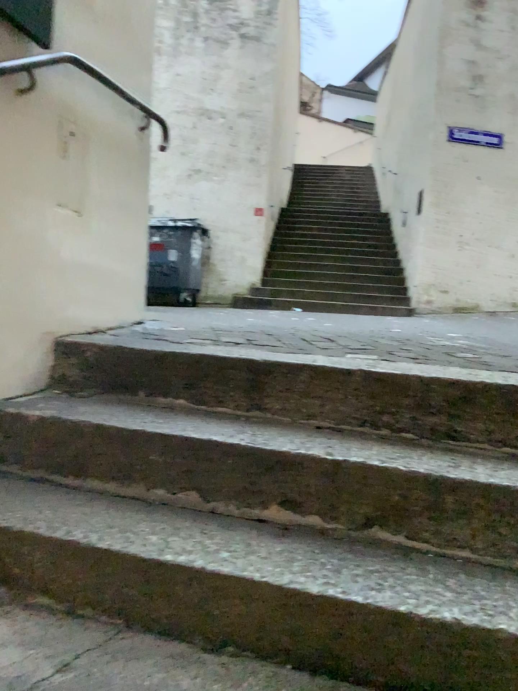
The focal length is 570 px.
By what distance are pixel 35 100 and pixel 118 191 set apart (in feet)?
2.05

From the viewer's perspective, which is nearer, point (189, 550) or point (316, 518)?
point (189, 550)

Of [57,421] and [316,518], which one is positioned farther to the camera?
[57,421]

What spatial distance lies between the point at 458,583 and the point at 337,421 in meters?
0.55

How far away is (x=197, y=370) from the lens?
166cm

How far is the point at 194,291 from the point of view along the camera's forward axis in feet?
9.06

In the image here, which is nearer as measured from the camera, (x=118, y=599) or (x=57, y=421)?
(x=118, y=599)

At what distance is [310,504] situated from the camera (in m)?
1.30

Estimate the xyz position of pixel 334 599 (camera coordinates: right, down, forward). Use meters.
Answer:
(0.14, 0.46, 1.02)

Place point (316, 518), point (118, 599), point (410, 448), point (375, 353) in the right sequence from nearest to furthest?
point (118, 599) < point (316, 518) < point (410, 448) < point (375, 353)

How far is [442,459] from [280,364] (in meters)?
0.51

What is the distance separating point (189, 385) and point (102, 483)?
38cm

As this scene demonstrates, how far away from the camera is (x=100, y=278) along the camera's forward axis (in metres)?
2.21

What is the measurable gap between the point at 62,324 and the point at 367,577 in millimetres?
1329

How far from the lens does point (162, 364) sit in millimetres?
1688

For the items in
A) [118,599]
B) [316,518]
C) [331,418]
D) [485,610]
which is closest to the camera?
[485,610]

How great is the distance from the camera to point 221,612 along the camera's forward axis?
3.54 ft

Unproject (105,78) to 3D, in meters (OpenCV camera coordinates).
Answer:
(-0.57, -0.96, 2.13)

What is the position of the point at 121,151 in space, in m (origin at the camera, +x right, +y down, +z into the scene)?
(-0.56, -0.77, 2.37)

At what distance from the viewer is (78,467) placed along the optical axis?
1451 mm

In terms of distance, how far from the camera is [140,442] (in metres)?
1.41

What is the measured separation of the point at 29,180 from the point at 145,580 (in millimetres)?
1224

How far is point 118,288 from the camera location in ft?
7.82
